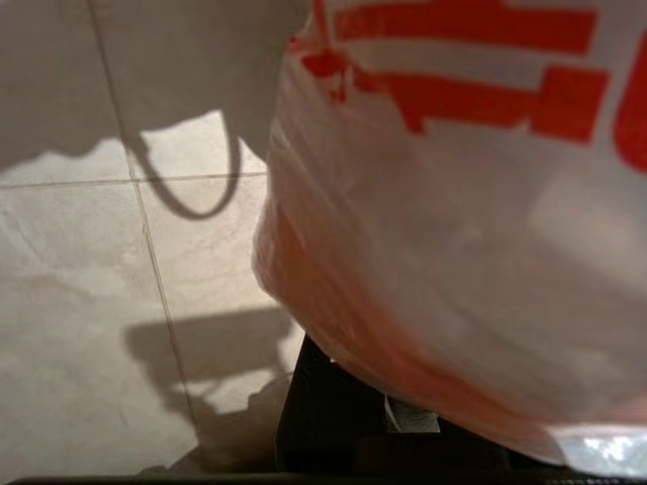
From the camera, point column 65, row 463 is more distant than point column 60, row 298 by thirteen centimetres.
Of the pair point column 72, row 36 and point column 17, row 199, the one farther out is point column 17, row 199.
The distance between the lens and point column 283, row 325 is forty-three centimetres.
